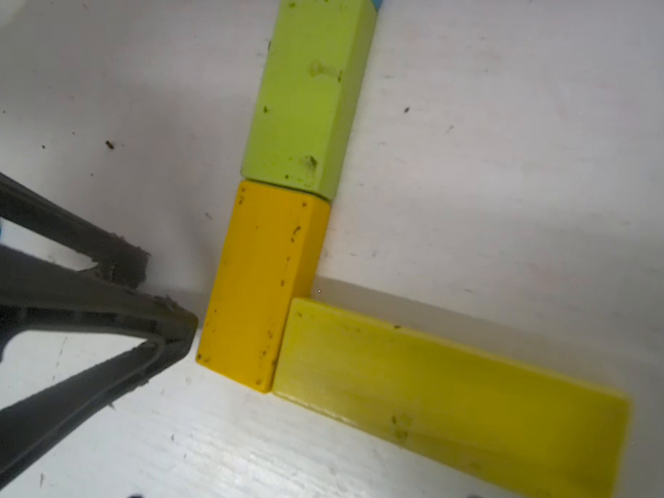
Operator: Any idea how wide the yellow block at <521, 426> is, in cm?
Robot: 2.9 centimeters
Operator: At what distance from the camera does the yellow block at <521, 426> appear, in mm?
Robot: 121 millimeters
